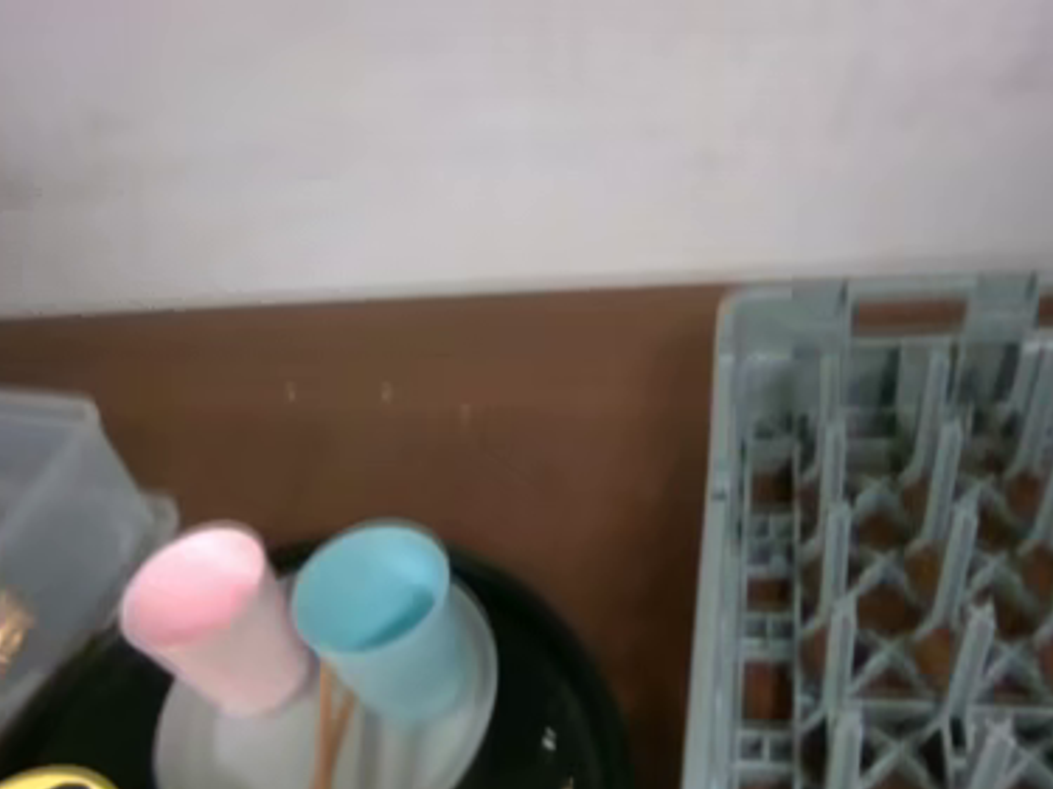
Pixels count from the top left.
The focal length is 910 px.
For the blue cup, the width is 7 cm.
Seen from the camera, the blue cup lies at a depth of 47 cm.
